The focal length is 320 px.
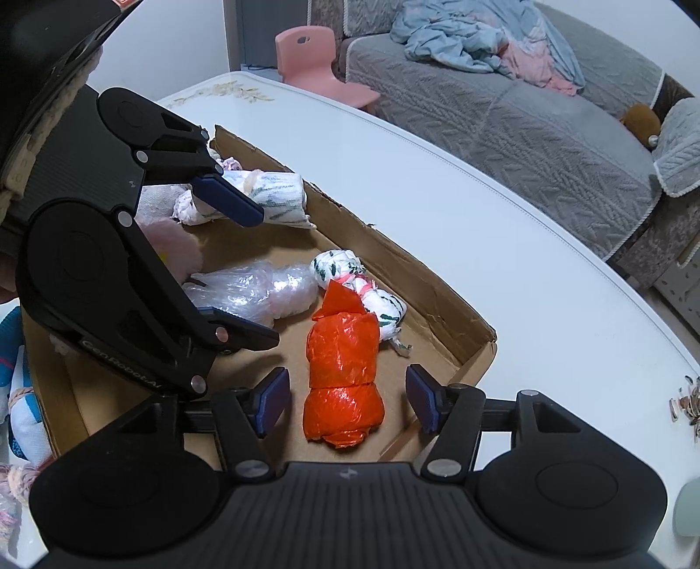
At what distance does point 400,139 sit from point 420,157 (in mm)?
37

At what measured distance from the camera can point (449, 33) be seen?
0.668 metres

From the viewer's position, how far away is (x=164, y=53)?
0.742 m

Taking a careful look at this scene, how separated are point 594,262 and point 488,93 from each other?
2.028 ft

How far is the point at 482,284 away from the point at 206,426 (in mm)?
219

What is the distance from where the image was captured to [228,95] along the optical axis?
402mm

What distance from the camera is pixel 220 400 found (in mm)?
85

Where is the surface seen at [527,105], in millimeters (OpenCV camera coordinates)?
(447, -463, 612)

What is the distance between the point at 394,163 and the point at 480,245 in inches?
4.88

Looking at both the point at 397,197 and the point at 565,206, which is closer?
the point at 397,197

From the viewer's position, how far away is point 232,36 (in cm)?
86.5

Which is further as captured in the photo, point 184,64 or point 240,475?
point 184,64

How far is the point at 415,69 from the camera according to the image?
0.722m

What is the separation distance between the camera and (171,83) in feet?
2.791

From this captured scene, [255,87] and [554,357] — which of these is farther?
[255,87]

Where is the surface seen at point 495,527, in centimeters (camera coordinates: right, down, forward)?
(2.5, 3.9, 3.9)

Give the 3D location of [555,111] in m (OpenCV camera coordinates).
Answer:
(0.521, -0.453, 0.590)

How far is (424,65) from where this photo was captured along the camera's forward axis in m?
0.711

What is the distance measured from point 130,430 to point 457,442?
80 millimetres

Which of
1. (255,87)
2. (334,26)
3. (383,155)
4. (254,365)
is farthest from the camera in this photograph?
(334,26)

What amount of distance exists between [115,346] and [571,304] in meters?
0.311

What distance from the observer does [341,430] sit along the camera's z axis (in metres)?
0.122

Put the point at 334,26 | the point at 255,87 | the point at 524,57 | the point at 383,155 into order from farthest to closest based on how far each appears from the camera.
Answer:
the point at 334,26 > the point at 524,57 > the point at 255,87 > the point at 383,155
